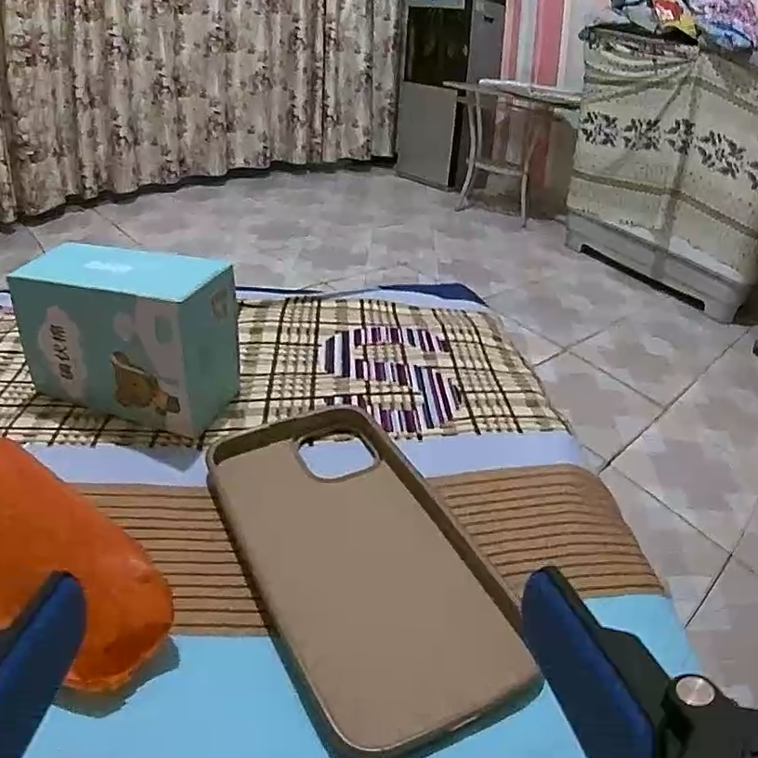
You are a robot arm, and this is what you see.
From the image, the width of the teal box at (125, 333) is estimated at 7.9 cm.
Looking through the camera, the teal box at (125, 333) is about 23.9 cm away.
